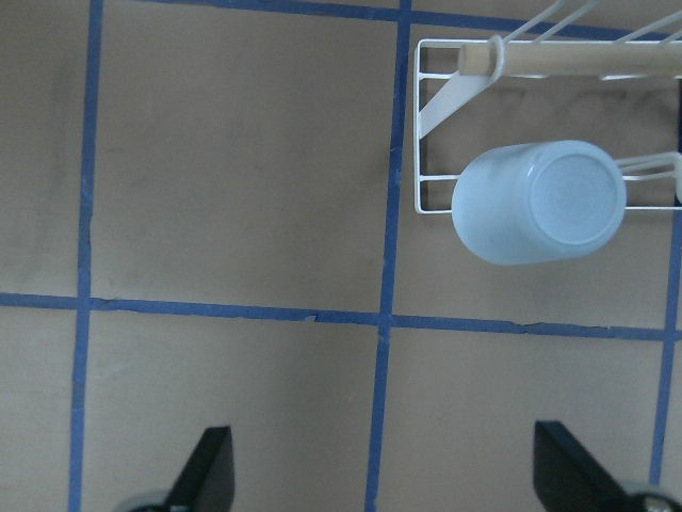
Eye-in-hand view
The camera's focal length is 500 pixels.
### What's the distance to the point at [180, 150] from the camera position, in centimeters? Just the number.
38.1

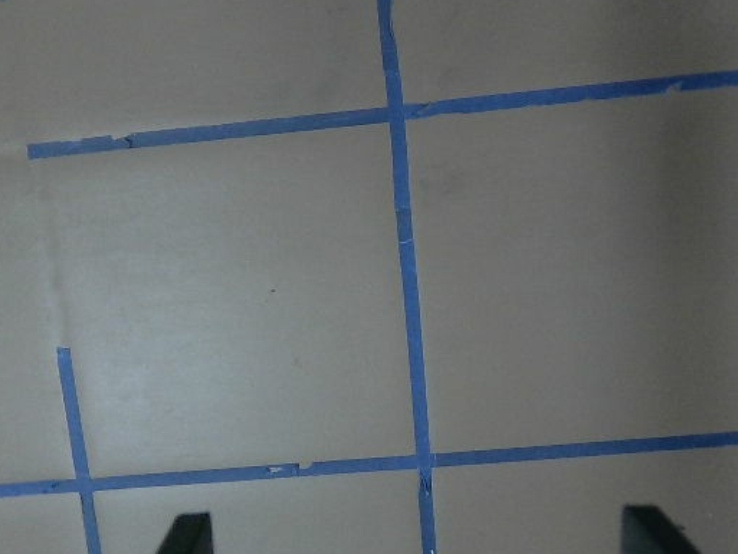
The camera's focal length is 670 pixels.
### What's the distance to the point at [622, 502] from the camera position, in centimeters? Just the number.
47.5

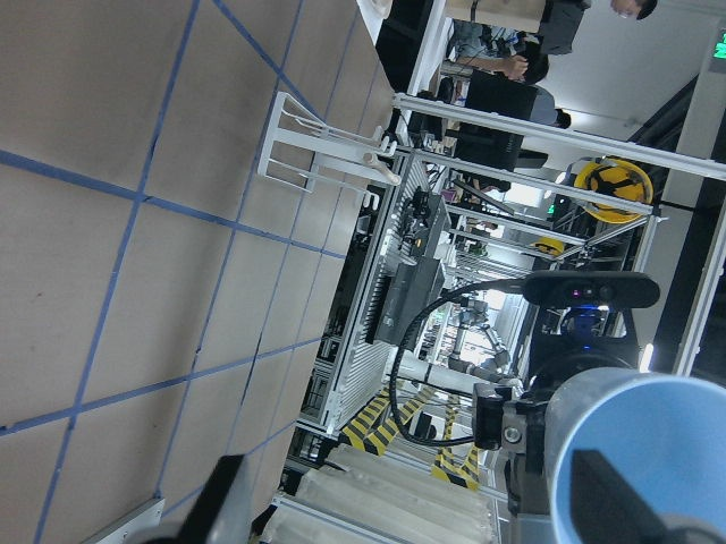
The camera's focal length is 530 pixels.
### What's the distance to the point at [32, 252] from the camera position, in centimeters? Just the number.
45.2

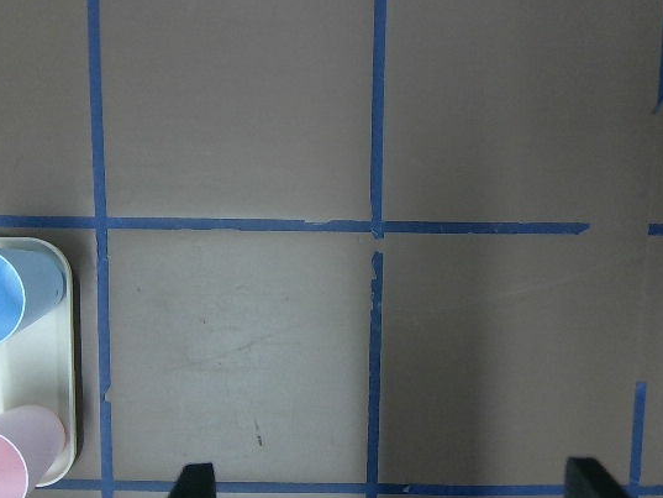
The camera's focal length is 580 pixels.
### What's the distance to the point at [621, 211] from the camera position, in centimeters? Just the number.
48.8

